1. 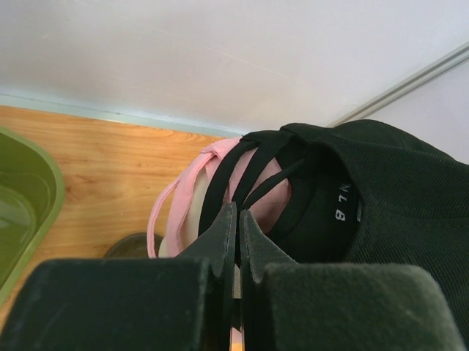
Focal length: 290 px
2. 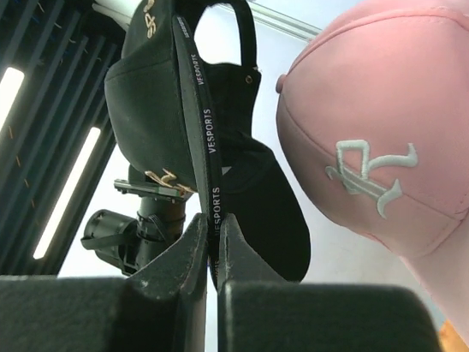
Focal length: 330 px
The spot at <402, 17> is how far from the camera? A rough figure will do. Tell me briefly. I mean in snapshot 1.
Depth: 21 inches.

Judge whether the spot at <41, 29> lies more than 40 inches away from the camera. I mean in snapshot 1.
No

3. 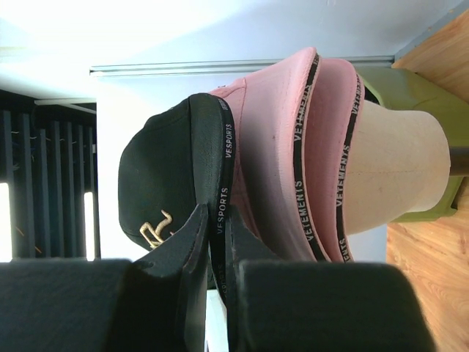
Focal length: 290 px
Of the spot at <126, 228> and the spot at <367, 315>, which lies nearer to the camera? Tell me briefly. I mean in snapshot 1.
The spot at <367, 315> is in front.

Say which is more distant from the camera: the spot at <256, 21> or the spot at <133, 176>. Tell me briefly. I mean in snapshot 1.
Farther: the spot at <133, 176>

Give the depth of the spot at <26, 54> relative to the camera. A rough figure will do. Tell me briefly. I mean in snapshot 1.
The spot at <26, 54> sits about 18 inches away.

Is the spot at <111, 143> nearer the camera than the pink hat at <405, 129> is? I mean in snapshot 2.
No

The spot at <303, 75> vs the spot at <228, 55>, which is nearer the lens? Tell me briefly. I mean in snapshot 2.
The closer one is the spot at <303, 75>.

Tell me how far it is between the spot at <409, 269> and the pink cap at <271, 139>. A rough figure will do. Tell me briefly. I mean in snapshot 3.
About 29 inches.

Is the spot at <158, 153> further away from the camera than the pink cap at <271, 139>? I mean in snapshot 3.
Yes

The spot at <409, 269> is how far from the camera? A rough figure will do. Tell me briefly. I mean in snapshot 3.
It's roughly 27 inches from the lens.

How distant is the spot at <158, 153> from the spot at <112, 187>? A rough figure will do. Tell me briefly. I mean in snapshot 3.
Around 34 inches, point to point.

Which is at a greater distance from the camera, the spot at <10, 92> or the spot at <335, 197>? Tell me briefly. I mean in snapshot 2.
The spot at <10, 92> is farther.

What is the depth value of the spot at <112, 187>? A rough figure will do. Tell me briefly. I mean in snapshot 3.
I'd say 39 inches.

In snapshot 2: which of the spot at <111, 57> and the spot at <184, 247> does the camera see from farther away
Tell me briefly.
The spot at <111, 57>, I'd say.

